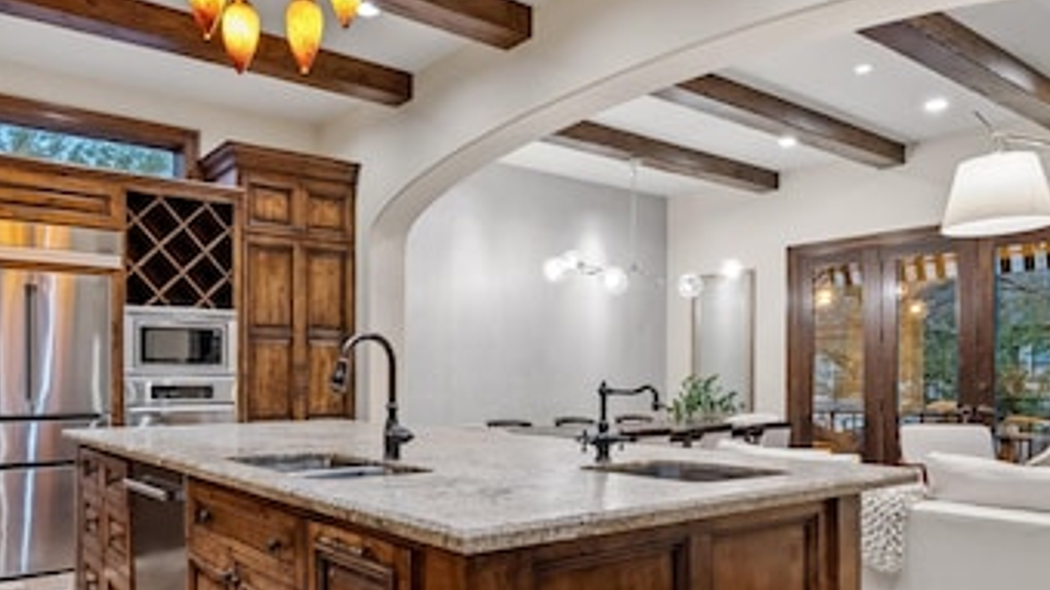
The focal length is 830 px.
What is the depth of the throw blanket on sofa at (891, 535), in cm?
320.8
